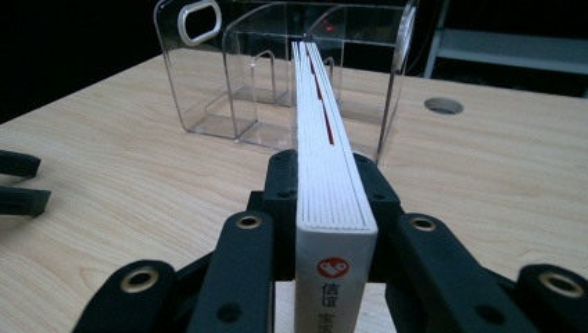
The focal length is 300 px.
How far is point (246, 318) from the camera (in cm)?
4.7
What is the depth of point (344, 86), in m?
0.47
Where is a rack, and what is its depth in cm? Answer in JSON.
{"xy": [278, 77], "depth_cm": 40.2}
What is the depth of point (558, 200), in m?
0.26
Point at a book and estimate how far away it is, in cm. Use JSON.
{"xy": [332, 172], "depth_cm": 8.6}
